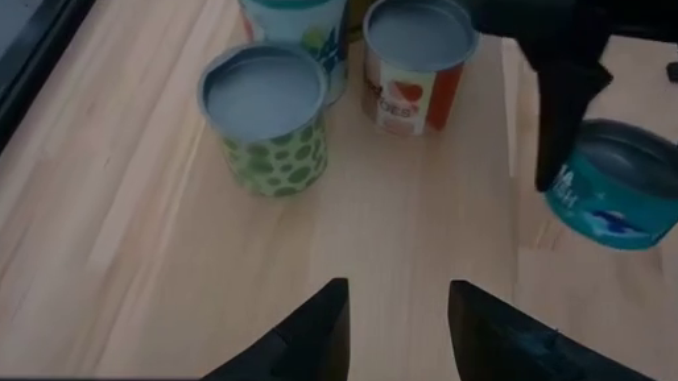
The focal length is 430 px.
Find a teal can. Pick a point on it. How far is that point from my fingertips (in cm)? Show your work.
Where the fingertips would meet: pixel (407, 303), depth ≈ 11.0 cm
Teal can: pixel (624, 183), depth ≈ 20.0 cm
Forward = object depth - fingertip depth = 20.0 - 11.0 = 9.0 cm
Right of the fingertips ≈ 11.1 cm
Down from the fingertips ≈ -4.0 cm
Distance = √(forward² + right² + down²) = √(9.0² + 11.1² + (-4.0)²) = 14.8 cm
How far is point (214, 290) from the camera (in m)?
0.230
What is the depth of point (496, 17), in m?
0.166
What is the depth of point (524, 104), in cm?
47.9
